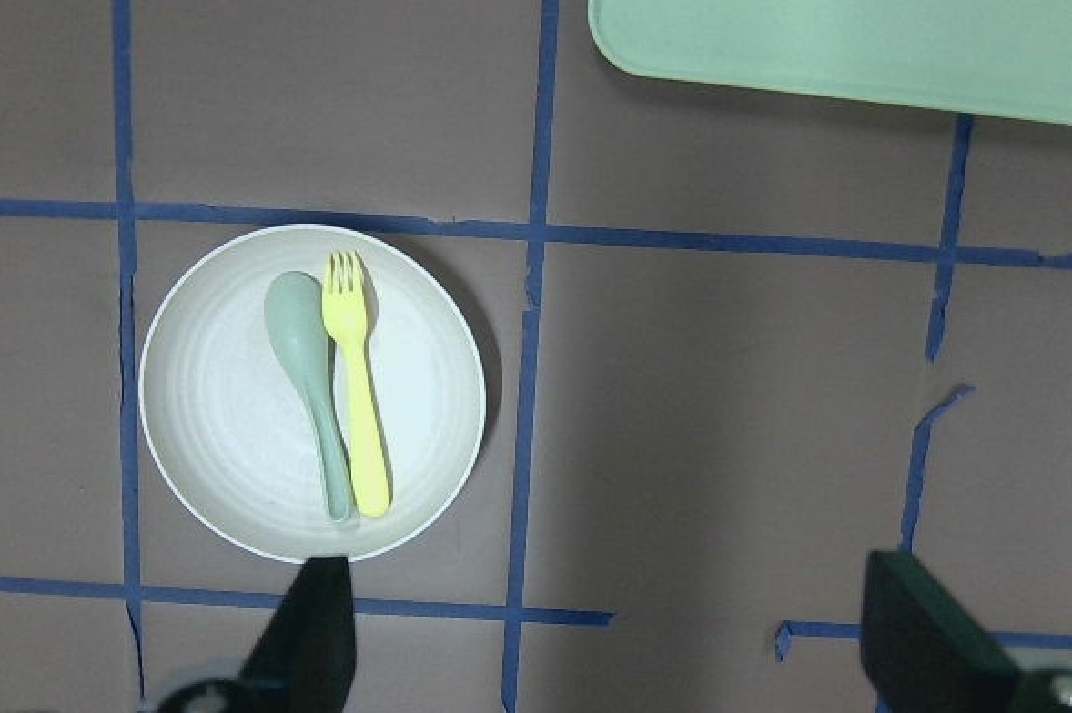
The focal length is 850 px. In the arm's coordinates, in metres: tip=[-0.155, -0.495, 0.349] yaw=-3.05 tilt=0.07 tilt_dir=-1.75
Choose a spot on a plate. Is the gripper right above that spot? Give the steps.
Plate: pixel (224, 419)
Where the gripper would land: (567, 354)
Error right in the picture ≈ -0.206 m
Error up in the picture ≈ -0.035 m
Picture right, in the arm's axes = (cos(yaw), sin(yaw)) = (cos(-3.05), sin(-3.05)) = (-0.996, -0.091)
Picture up, in the arm's axes = (-sin(yaw), cos(yaw)) = (0.091, -0.996)
Move = error right × picture right + error up × picture up = -0.206 × (-0.996, -0.091) + (-0.035) × (0.091, -0.996) = (0.202, 0.054) m
New position = tip + move = (-0.155, -0.495) + (0.202, 0.054) = (0.047, -0.441) m
Distance to move = √(0.202² + 0.054²) = 0.209 m
Lined up (within 0.02 m)? 0.209 ≥ 0.02, so no
